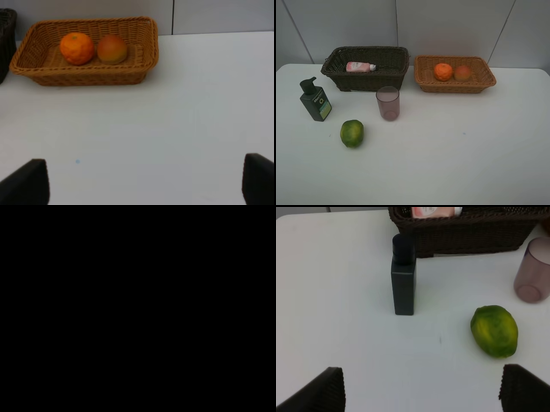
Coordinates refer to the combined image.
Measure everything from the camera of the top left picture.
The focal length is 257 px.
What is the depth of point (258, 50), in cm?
61.5
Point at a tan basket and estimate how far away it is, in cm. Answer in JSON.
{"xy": [86, 76], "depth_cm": 53.1}
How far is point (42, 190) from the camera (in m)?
0.113
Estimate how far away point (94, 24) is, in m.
0.629
